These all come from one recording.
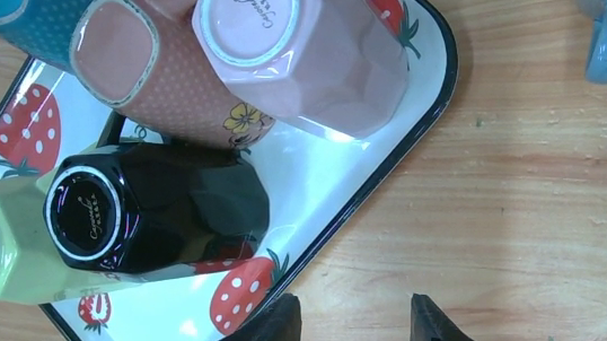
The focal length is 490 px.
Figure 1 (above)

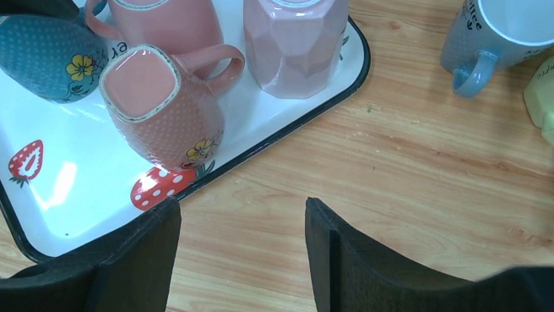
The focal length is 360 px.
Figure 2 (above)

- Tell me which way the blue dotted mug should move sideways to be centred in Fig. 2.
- right
